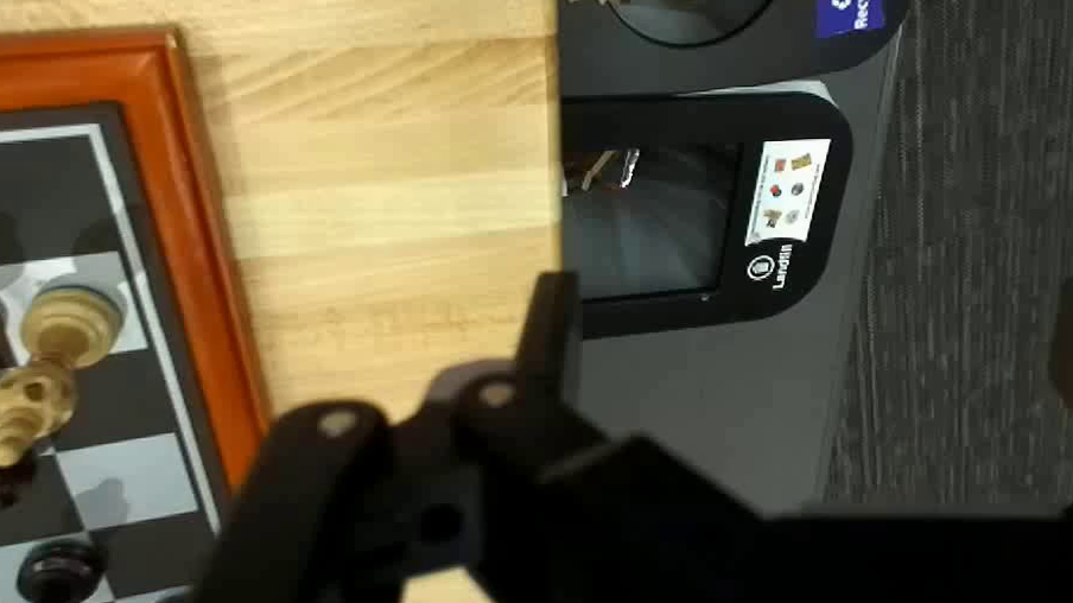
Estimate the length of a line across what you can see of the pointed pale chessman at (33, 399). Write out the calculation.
Actual size ≈ 6.3 cm
Opposite edges: (1, 465), (89, 290)
Apparent size = √((89 − 1)² + (465 − 290)²) = 196 px
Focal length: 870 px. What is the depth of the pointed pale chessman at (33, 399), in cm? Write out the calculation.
Distance = focal length × actual size / apparent size = 870 × 6.3 / 196 = 28.0 cm
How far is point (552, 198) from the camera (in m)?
0.35
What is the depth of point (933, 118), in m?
1.66
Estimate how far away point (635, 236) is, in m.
1.05
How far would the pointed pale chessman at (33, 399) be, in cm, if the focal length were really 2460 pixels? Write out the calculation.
Distance = focal length × actual size / apparent size = 2460 × 6.3 / 196 = 79.1 cm
